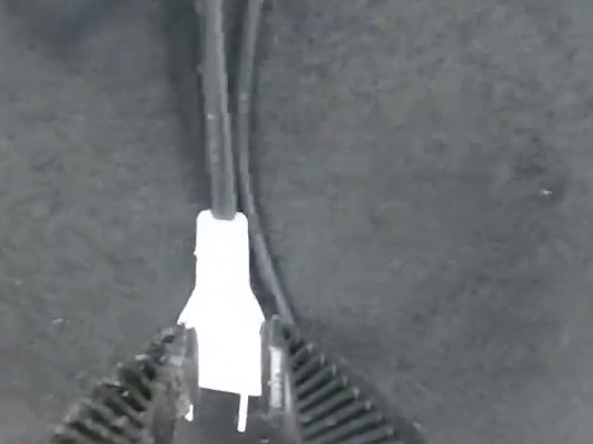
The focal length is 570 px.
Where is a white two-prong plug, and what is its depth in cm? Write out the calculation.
Pixel: (224, 312)
Endpoints: (179, 319), (262, 322)
Span in the image = √((262 - 179)² + (322 - 319)²) = 83 px
Real span ≈ 1.8 cm
Depth = focal length · real span / span in the image = 570 · 1.8 / 83 = 12.4 cm
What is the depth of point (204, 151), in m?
0.111
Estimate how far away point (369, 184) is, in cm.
11.7
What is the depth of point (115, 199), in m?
0.114
